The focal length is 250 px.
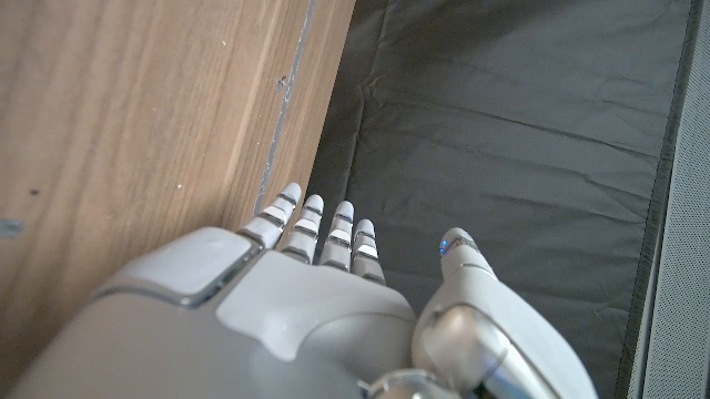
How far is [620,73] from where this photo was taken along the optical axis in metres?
0.626

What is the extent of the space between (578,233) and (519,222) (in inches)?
6.07

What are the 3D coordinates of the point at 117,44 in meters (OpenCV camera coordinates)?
(-0.089, -0.056, 0.091)

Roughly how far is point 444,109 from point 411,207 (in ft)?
0.773

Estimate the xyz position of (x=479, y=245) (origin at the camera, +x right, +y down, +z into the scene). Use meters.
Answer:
(0.286, 0.082, 0.585)

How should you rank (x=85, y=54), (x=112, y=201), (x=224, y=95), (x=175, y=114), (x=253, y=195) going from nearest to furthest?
(x=85, y=54) < (x=112, y=201) < (x=175, y=114) < (x=224, y=95) < (x=253, y=195)

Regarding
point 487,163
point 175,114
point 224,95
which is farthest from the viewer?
point 487,163

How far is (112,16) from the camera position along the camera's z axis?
8.7 cm

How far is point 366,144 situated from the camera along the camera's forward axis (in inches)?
22.58

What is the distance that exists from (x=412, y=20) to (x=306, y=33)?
43.2 cm

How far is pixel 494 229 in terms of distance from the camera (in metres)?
0.590

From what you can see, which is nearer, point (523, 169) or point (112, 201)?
point (112, 201)

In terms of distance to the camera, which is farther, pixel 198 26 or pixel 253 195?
pixel 253 195

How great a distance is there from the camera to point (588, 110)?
0.616 metres

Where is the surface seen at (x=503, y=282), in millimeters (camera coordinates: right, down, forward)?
(344, 163, 589)

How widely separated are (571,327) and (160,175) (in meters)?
0.830

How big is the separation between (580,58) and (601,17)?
12.1cm

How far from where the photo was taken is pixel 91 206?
9.7 centimetres

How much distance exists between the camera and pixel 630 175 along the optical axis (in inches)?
24.30

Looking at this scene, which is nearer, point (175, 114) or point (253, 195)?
point (175, 114)

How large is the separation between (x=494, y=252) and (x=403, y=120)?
0.363m

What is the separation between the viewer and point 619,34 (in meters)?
0.632

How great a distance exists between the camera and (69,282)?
9.7 centimetres
